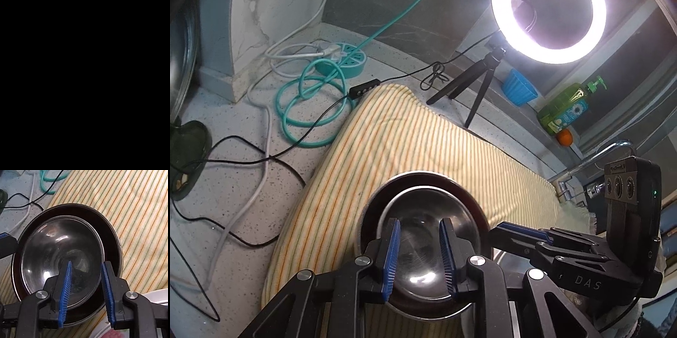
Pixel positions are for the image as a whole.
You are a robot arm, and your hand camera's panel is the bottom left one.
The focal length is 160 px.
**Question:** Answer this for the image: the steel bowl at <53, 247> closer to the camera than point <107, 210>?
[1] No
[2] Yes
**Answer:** 2

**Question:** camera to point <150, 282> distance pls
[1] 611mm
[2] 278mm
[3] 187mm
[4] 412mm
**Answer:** 3

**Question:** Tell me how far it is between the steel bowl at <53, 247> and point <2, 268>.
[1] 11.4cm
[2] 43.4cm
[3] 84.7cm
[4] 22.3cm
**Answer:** 4

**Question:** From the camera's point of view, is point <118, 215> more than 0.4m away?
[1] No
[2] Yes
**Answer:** 1

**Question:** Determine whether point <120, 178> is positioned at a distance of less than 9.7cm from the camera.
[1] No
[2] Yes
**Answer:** 1

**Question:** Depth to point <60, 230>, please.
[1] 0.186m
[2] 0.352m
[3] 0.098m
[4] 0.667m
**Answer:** 1

